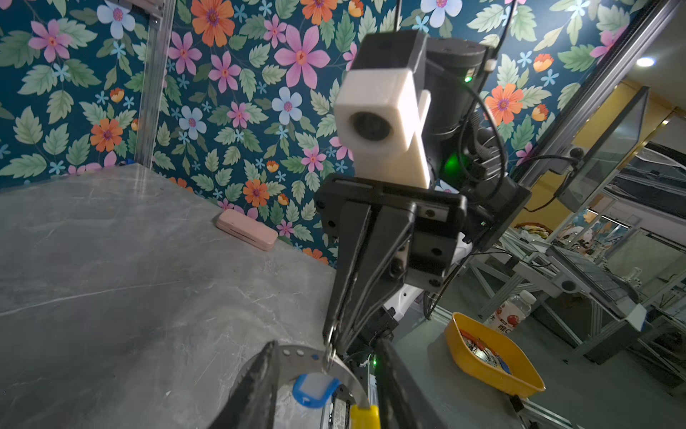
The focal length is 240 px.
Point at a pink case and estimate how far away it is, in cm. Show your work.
Location: (248, 230)
Edges: (220, 215), (275, 243)
Apparent span = √((275 - 220)² + (243 - 215)²) = 62 px
Actual span ≈ 16.5 cm
Distance = focal length · actual span / apparent span = 240 · 16.5 / 62 = 63.9 cm
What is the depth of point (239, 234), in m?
0.659
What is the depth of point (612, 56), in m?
0.515
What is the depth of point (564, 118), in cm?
56.8
